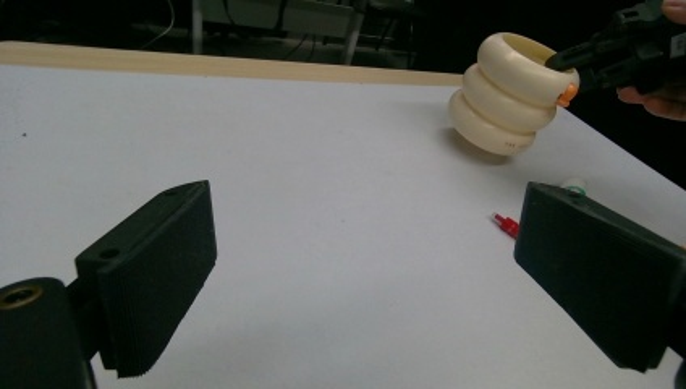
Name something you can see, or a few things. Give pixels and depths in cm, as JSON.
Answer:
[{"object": "cup", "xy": [500, 98], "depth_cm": 36.9}]

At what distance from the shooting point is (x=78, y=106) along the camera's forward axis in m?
0.293

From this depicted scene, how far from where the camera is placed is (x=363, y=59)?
2.292 m

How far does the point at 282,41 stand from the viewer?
6.934 ft

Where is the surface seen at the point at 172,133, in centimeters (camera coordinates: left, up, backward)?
(14.6, 5.2, -29.9)

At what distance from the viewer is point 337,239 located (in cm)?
26.0

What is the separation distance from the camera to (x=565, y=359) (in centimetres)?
23.3

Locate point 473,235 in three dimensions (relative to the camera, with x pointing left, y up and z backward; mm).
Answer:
(-111, -35, -301)

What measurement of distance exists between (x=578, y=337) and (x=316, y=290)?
0.191m

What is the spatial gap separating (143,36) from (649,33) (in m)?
1.864

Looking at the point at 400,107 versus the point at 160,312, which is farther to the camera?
the point at 400,107

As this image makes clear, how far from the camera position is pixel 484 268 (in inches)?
10.88

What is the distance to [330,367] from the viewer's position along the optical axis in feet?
0.625

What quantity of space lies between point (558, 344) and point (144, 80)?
42.2cm

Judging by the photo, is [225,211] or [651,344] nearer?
[651,344]

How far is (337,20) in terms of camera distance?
1.722m

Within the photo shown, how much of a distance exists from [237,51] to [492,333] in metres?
2.010

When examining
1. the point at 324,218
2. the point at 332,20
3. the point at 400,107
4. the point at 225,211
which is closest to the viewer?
the point at 225,211
